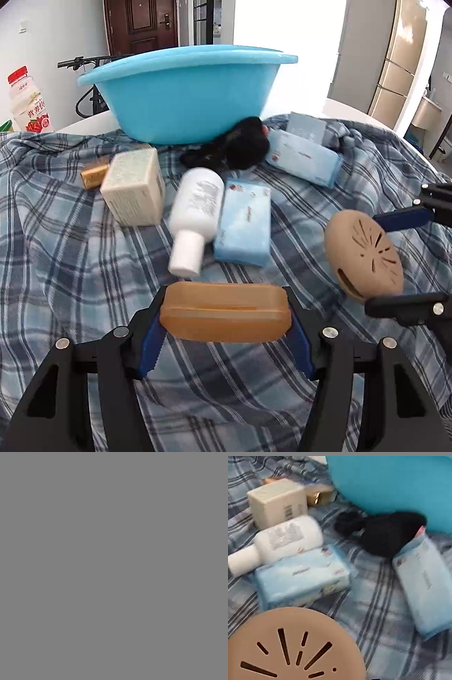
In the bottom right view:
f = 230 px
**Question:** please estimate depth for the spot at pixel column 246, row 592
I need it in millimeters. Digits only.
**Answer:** 196

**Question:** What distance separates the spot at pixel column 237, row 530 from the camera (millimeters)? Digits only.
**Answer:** 249

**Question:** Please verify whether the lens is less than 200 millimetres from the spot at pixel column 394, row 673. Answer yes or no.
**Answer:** Yes

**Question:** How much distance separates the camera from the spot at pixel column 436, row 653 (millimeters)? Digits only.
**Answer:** 166

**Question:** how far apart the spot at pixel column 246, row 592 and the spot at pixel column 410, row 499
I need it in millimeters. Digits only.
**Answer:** 184

